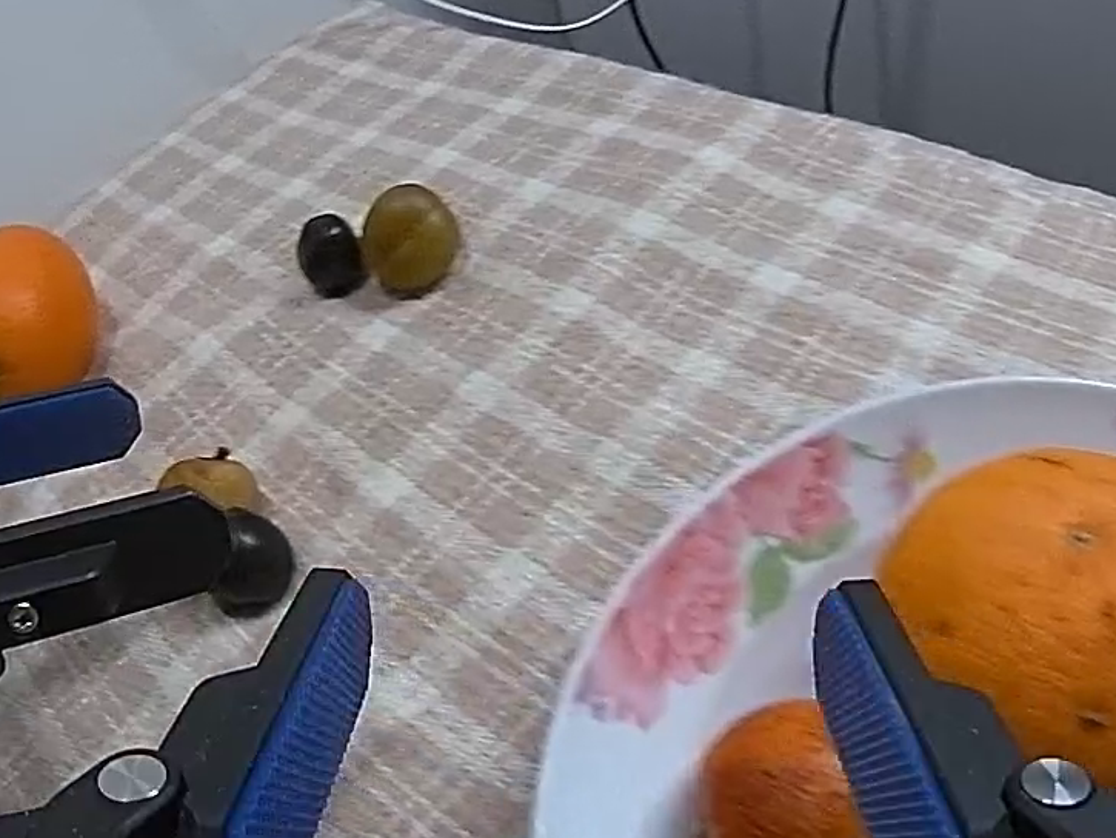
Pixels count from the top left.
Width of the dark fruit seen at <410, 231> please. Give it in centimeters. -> 3.4 cm.
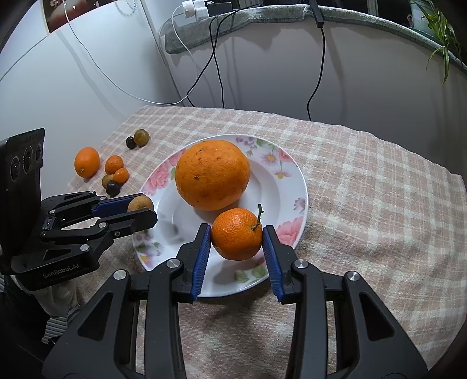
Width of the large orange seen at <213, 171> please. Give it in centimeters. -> 7.1 cm.
